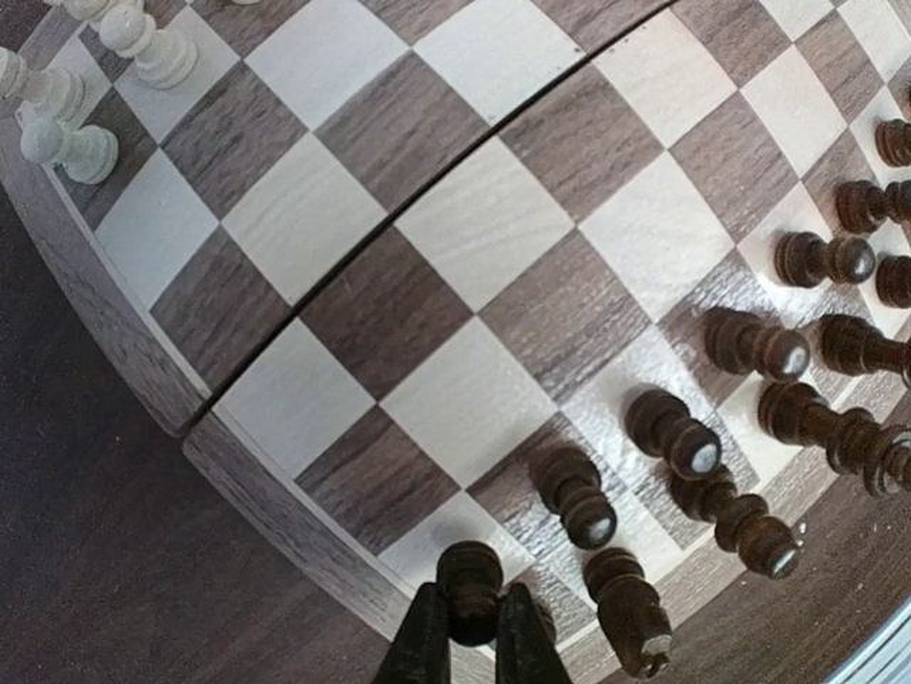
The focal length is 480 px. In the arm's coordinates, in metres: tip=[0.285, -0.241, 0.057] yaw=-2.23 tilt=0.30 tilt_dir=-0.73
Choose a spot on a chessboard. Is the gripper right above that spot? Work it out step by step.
Chessboard: pixel (514, 284)
Where the gripper would land: (474, 605)
Offset right in the image: about 0.009 m
Offset up in the image: about 0.067 m
Image right, in the arm's axes = (cos(yaw), sin(yaw)) = (cos(-2.23), sin(-2.23)) = (-0.612, -0.790)
Image up, in the arm's axes = (-sin(yaw), cos(yaw)) = (0.790, -0.612)
Move = offset right * image right + offset up * image up = 0.009 * (-0.612, -0.790) + 0.067 * (0.790, -0.612) = (0.047, -0.048) m
Target = tip + move = (0.285, -0.241) + (0.047, -0.048) = (0.332, -0.289) m
Length of the move = sqrt(0.047^2 + (-0.048)^2) = 0.067 m
Lined up (within 0.02 m)? 0.067 >= 0.02, so no
